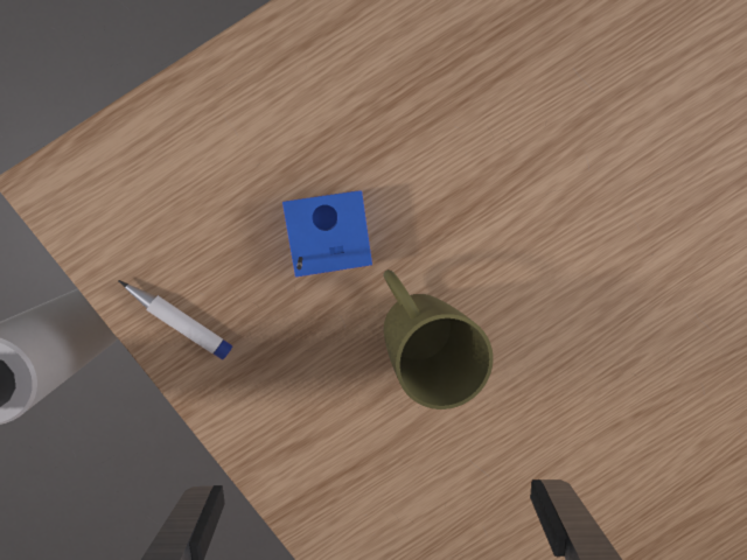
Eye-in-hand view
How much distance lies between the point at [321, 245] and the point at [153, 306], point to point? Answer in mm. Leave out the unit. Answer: 171
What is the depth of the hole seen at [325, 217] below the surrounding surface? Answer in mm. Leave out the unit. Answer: 15
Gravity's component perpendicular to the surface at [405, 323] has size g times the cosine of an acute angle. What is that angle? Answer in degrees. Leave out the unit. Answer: 89
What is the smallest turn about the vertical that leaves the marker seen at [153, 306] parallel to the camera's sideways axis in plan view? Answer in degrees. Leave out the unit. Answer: 38
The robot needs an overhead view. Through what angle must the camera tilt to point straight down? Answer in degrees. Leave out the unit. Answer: 12
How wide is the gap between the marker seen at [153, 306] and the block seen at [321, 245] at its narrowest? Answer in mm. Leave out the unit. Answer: 97
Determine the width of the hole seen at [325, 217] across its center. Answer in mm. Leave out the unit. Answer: 24
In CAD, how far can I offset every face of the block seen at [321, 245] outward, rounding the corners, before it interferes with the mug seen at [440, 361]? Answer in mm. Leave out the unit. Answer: 15
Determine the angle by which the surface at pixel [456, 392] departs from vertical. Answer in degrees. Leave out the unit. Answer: 1
